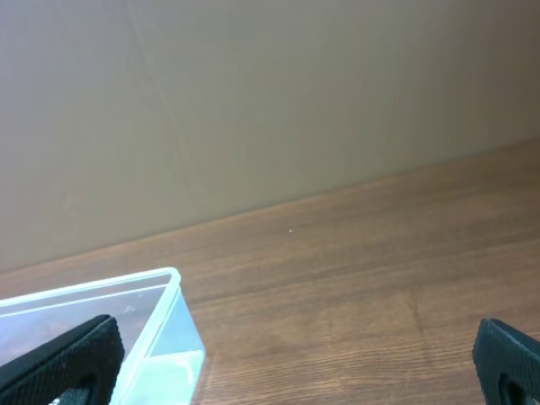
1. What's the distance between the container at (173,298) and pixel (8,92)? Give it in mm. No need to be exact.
Around 556 mm.
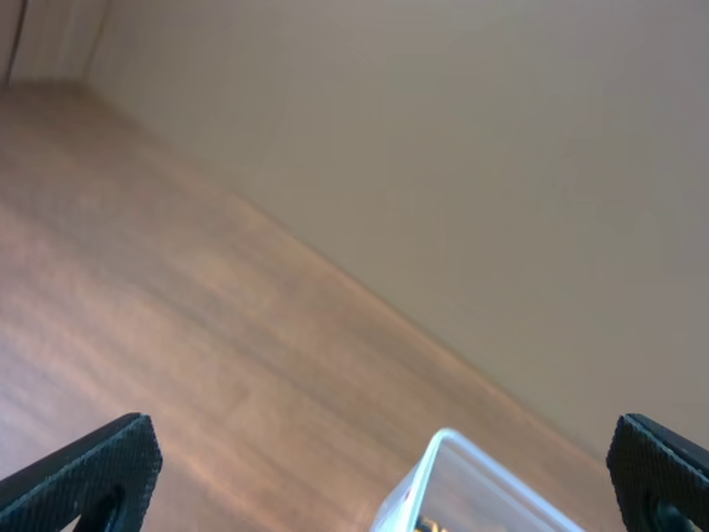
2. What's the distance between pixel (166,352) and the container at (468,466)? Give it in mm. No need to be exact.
Around 271 mm.
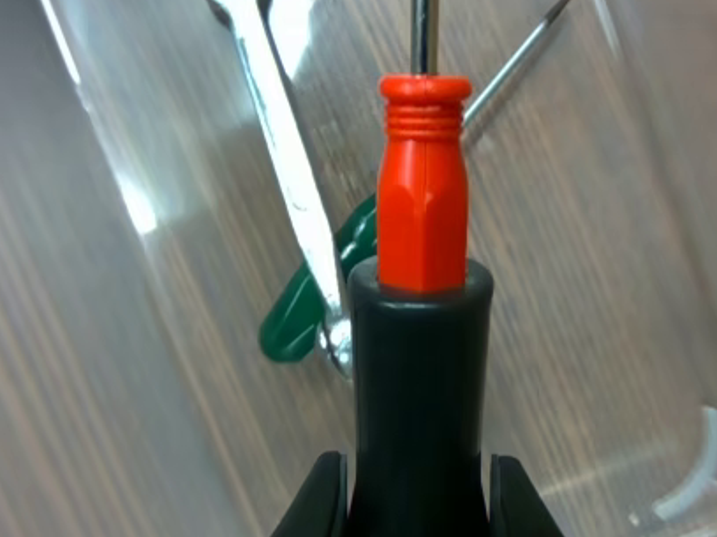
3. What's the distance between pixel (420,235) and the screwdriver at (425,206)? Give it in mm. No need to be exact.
Around 4 mm.
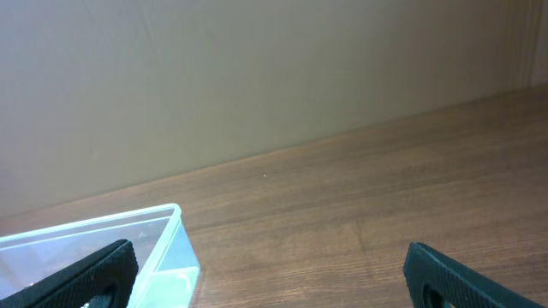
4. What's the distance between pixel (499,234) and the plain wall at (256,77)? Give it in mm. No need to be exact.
Around 462 mm.
